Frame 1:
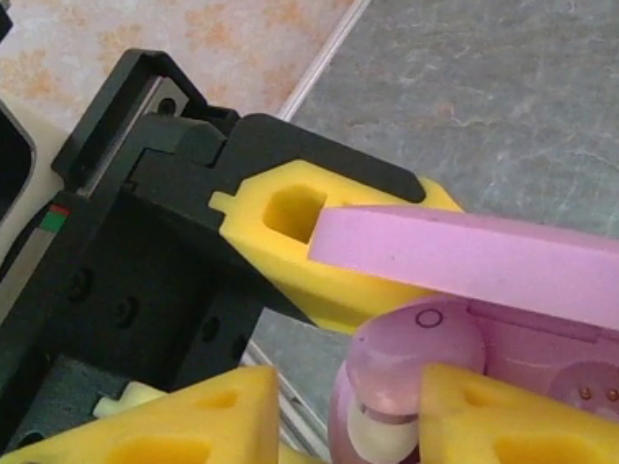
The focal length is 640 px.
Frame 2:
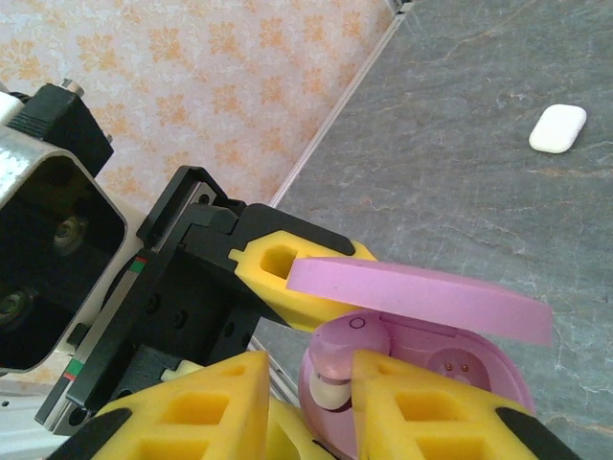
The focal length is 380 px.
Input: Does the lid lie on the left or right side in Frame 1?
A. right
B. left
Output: A.
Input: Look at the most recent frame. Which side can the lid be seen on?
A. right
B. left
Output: A.
